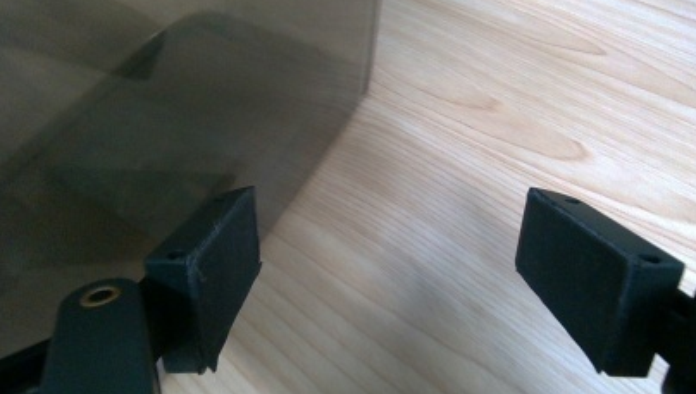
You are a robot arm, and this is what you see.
> Depth of the spot at pixel (567, 241) from the viewer?
A: 0.25 metres
B: 0.14 metres
C: 0.44 metres
D: 0.08 metres
D
> distance from camera to the spot at pixel (419, 36)?
A: 0.91 metres
B: 0.19 metres
C: 1.98 metres
D: 0.42 metres
B
> Distance of the spot at pixel (407, 23) from the lens?
A: 0.13 metres
B: 0.20 metres
C: 0.31 metres
D: 0.50 metres
B
